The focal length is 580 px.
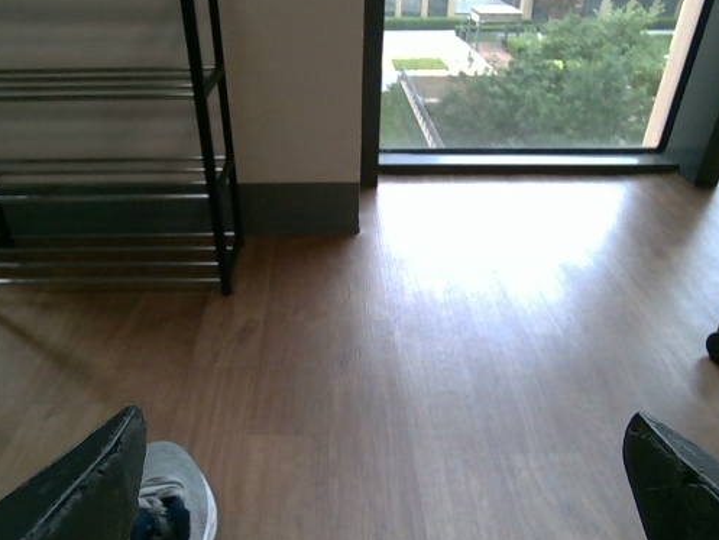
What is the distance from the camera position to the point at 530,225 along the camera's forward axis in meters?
1.330

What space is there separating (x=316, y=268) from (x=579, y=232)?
23.62 inches

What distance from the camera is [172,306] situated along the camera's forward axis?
3.400ft

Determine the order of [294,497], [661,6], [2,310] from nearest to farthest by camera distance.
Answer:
[294,497], [2,310], [661,6]

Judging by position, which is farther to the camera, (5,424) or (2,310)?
(2,310)

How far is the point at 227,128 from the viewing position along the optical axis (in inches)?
45.85

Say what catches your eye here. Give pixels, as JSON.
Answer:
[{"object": "rack", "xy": [80, 90]}]

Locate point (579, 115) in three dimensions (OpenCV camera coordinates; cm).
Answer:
(61.5, -43.2, 165.2)

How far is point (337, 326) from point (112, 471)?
0.906 meters

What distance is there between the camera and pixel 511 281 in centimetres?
111.3

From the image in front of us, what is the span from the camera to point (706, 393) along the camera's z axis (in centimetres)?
85.4

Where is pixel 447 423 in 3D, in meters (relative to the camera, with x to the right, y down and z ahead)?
(0.122, 0.212, 0.792)

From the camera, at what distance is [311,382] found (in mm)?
857

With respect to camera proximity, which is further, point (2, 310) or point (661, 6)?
point (661, 6)

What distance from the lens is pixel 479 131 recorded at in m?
1.666

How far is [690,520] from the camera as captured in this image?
8.2 centimetres

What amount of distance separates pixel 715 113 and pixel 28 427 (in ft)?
5.512
